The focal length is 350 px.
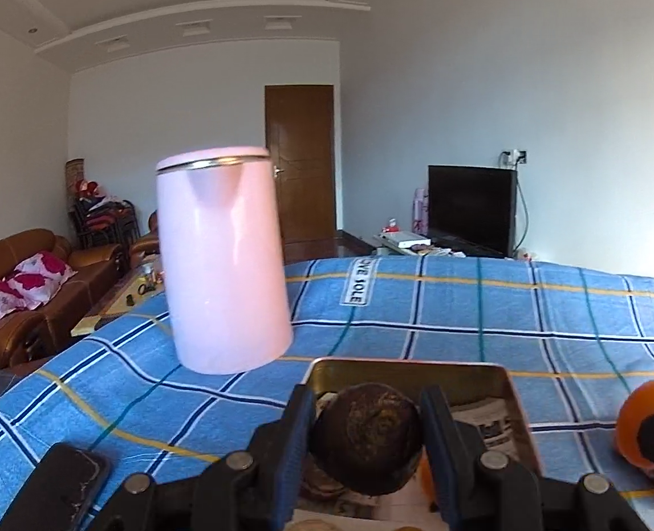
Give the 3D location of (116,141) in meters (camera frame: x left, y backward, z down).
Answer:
(2.562, -3.480, -1.562)

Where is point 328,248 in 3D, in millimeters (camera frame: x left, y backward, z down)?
(-12, -4263, -212)

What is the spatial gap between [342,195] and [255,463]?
4.50 meters

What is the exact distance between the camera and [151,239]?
3.10 metres

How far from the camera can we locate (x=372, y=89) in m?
3.23

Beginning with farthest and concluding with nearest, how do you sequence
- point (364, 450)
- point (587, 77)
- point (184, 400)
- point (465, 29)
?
point (465, 29) → point (587, 77) → point (184, 400) → point (364, 450)

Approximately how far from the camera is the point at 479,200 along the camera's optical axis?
1.69 meters

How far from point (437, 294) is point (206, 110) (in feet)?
13.68

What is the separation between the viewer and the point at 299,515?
16.3 cm

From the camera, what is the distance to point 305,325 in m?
0.42

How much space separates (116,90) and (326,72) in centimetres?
266.6

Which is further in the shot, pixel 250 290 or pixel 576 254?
pixel 576 254

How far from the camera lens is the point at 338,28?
3566 mm

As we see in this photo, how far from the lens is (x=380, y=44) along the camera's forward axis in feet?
9.58

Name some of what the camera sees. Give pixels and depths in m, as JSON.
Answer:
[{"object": "dark brown fruit", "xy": [368, 444], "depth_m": 0.096}, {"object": "tin", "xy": [514, 401], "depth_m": 0.191}]

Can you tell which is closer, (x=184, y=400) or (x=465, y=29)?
(x=184, y=400)

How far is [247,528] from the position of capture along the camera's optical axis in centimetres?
5.9

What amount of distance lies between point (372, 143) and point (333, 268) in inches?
125.71
